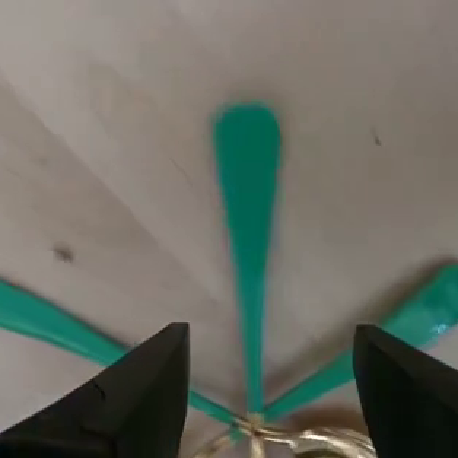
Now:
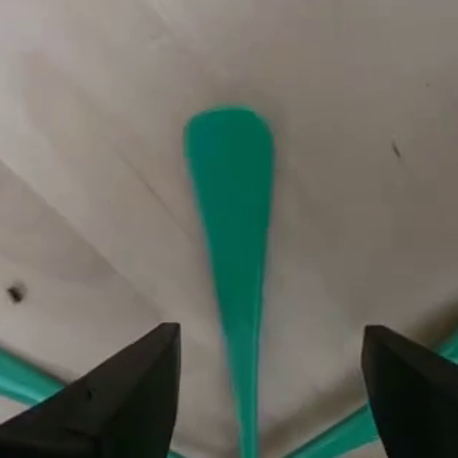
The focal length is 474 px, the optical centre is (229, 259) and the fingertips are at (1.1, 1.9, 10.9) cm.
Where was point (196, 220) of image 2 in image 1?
[216, 193]
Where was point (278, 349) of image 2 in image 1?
[280, 303]
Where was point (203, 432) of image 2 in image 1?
[218, 376]
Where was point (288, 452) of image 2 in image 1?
[285, 391]
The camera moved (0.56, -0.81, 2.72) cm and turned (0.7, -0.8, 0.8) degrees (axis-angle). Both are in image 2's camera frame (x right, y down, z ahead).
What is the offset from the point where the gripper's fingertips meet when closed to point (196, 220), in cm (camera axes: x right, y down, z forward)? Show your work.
Same point in image 1: (216, 193)
Lens distortion: small
Corrected for the turn = (216, 193) rotated by (-0.7, 0.8, -0.8) degrees = (222, 199)
Disparity in x = 222 - 196 = 26 px
Pixels from centre = 222 - 229 = -7 px
Depth = (focal length * move right - pixels from centre * move ahead) / disparity = (474 * 0.56 - (-7) * 2.72) / 26 = (265.44 - (-19.04)) / 26 = 284.48 / 26 = 10.9 cm
Right of the camera = (x - centre x) * depth / focal length = (196 - 229) * 10.9 / 474 = -0.8 cm
Down from the camera = (y - centre y) * depth / focal length = (220 - 259) * 10.9 / 474 = -0.9 cm
Offset = (right, down, depth) - fingertips = (-0.8, -0.9, 10.9) - (1.1, 1.9, 10.9) = (-1.9, -2.8, 0.0) cm
Between the fingers? no
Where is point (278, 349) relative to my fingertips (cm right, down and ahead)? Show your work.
Same point in image 1: (280, 303)
Lens distortion: small
Corrected for the turn = (280, 303) rotated by (-0.7, 0.8, -0.8) degrees = (287, 308)
Disparity in y = 308 - 349 = -41 px
Pixels from centre = 308 - 259 = 49 px
Depth = (focal length * move down - pixels from centre * move ahead) / disparity = (474 * (-0.81) - 49 * 2.72) / (-41) = (-383.94 - 133.28) / (-41) = -517.22 / (-41) = 12.6 cm
Right of the camera = (x - centre x) * depth / focal length = (278 - 229) * 12.6 / 474 = 1.3 cm
Down from the camera = (y - centre y) * depth / focal length = (349 - 259) * 12.6 / 474 = 2.4 cm
Offset = (right, down, depth) - fingertips = (1.3, 2.4, 12.6) - (1.1, 1.9, 10.9) = (0.2, 0.5, 1.7) cm
Between the fingers? maybe
